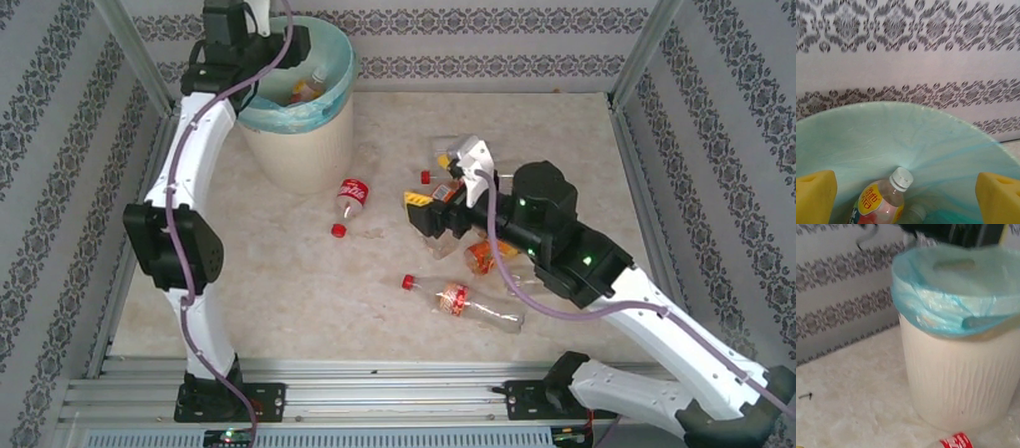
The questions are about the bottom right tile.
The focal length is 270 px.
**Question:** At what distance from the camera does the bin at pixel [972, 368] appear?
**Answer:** about 415 millimeters

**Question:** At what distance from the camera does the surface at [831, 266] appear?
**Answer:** about 750 millimeters

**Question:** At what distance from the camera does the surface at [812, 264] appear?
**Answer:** about 716 millimeters

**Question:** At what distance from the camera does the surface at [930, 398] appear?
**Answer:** about 495 millimeters

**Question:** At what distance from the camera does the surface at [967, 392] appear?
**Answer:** about 449 millimeters

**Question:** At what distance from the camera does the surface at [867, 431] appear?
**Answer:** about 539 millimeters

